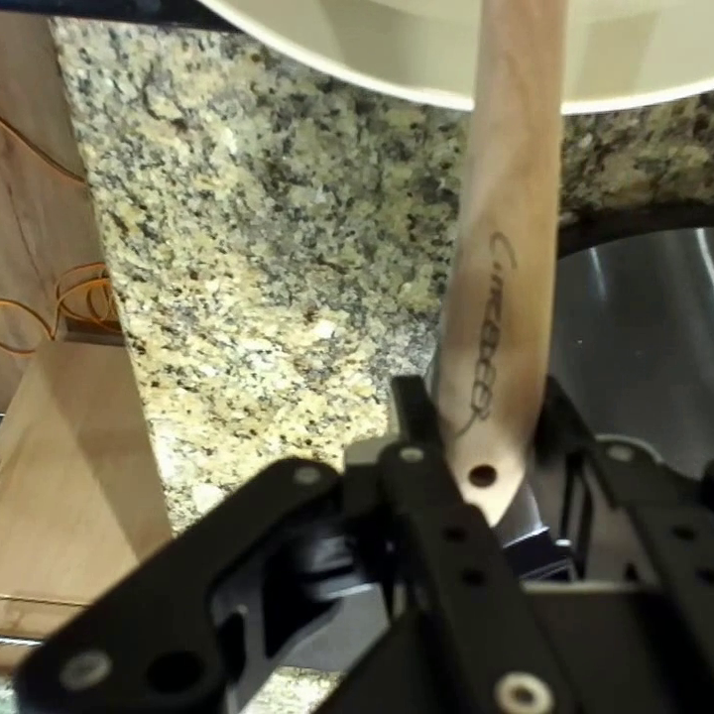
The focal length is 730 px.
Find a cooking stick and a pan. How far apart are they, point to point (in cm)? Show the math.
Cooking stick: pixel (507, 239), depth ≈ 14.6 cm
Pan: pixel (384, 50), depth ≈ 20.5 cm
Difference in the image plane ≈ 6.7 cm
Depth difference = 20.5 − 14.6 = 5.9 cm
Distance = √(difference in the image plane² + depth difference²) = √(6.7² + 5.9²) = 8.9 cm
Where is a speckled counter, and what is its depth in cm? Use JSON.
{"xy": [274, 249], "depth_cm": 41.5}
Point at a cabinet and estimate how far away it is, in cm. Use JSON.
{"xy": [51, 477], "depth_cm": 145.7}
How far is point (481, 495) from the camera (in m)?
0.15
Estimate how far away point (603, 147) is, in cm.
35.1
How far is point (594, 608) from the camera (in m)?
0.09
